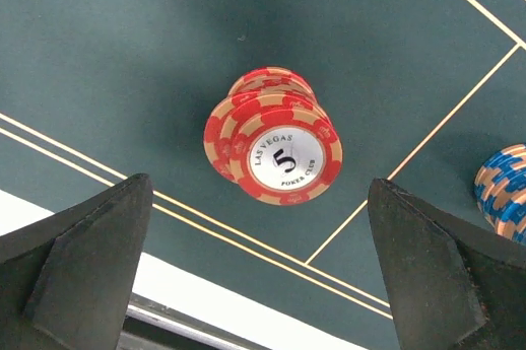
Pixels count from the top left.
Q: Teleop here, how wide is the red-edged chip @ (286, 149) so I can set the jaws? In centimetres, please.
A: approximately 3.9 centimetres
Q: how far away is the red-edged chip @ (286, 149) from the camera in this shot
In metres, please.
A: approximately 0.139 metres
